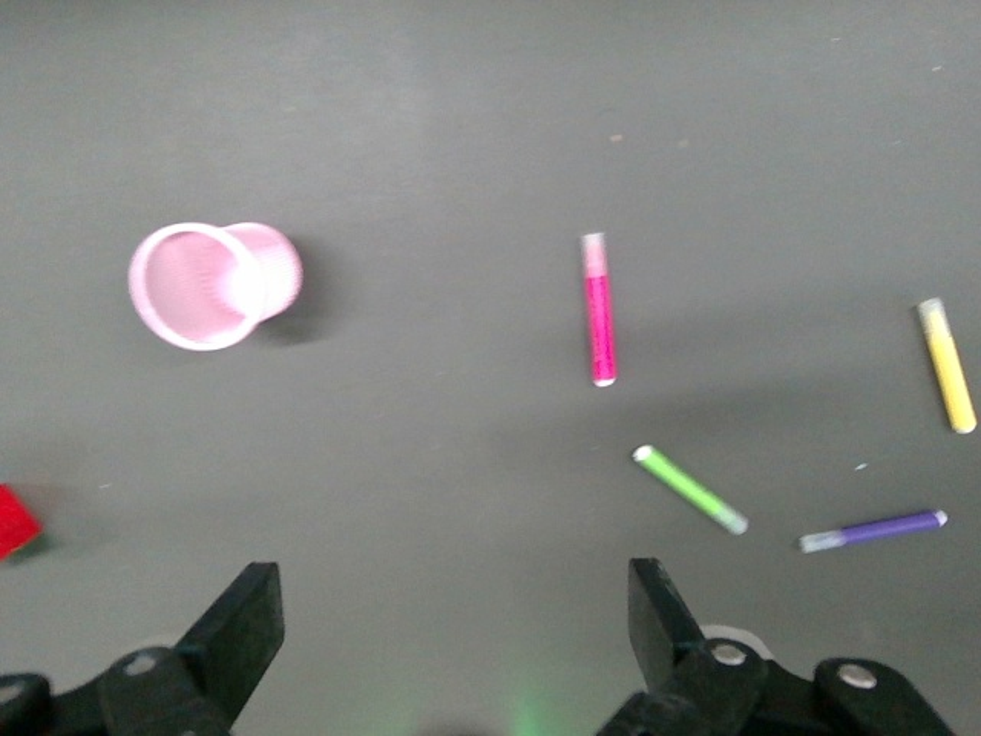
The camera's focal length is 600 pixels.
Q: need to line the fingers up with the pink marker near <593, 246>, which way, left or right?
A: From what I can see, right.
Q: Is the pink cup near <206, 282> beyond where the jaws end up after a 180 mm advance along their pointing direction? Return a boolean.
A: True
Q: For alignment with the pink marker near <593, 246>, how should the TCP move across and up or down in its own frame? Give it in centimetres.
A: It's 9.3 cm to the right and 14.0 cm up.
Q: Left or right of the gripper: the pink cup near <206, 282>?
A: My answer: left.
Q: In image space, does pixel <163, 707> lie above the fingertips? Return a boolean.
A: False.
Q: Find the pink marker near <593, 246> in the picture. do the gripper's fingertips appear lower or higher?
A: In the picture, the gripper's fingertips appear lower than the pink marker near <593, 246>.
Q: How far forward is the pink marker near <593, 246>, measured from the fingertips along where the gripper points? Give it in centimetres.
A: About 35.1 cm along the axis.
